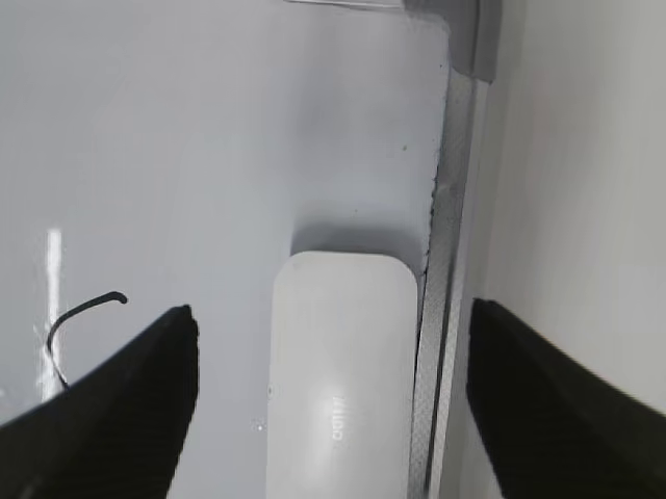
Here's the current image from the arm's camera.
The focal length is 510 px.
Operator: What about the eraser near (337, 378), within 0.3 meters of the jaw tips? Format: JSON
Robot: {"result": true}
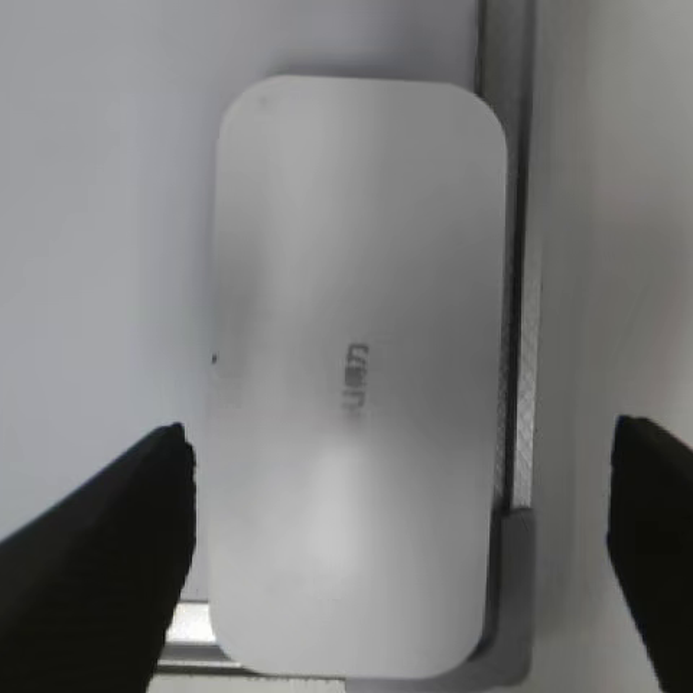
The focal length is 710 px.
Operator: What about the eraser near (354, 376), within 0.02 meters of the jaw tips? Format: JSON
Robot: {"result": false}
